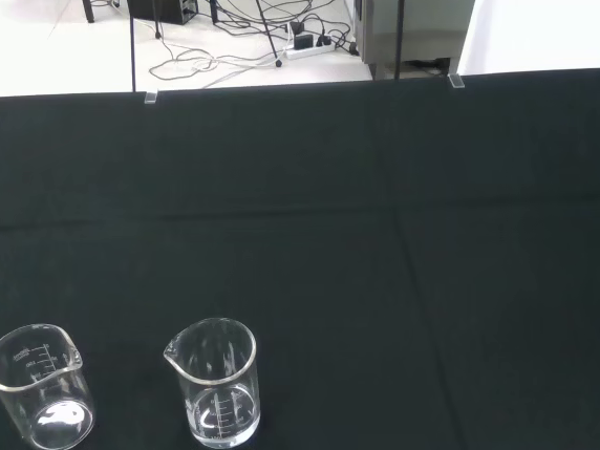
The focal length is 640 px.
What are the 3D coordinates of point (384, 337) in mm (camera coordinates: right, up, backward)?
(85, -113, -644)

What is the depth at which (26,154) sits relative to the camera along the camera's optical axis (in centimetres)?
90.4

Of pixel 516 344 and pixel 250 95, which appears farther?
pixel 250 95

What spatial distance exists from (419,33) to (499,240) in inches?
61.73

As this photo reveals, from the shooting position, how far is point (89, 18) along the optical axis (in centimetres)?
288.5

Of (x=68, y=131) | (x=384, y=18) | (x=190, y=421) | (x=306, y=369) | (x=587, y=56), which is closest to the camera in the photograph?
(x=190, y=421)

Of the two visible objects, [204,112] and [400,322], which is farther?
[204,112]

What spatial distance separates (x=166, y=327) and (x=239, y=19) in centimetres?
251.5

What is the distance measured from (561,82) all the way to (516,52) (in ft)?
2.144

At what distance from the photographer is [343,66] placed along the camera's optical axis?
2.575 meters

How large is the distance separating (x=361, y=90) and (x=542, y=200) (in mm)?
359

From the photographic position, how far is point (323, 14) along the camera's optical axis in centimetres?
297.1

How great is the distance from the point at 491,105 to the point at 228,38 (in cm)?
198.0

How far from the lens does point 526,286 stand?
69.8cm

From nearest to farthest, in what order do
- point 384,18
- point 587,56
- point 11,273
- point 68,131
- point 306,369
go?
point 306,369 < point 11,273 < point 68,131 < point 587,56 < point 384,18

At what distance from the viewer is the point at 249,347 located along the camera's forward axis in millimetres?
524

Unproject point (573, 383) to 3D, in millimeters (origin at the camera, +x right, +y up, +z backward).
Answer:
(254, -148, -602)

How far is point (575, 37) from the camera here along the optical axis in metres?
1.406

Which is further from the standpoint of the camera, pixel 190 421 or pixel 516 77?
pixel 516 77

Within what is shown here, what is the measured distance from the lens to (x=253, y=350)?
1.674 feet

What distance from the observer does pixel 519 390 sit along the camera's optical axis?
23.44 inches

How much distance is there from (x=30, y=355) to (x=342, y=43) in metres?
2.381

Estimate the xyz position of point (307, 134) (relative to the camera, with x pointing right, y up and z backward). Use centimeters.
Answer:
(1.2, 13.3, -94.3)
